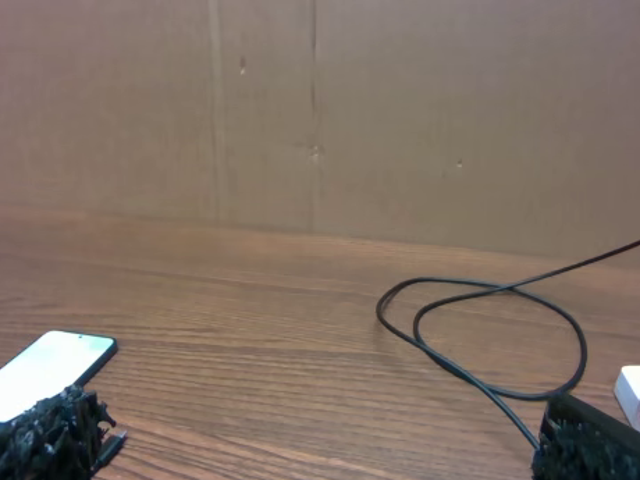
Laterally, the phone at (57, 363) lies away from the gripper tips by 227 mm left.
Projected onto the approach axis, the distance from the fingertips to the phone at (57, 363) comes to 231 mm.
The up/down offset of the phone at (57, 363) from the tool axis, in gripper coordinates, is 175 mm down.
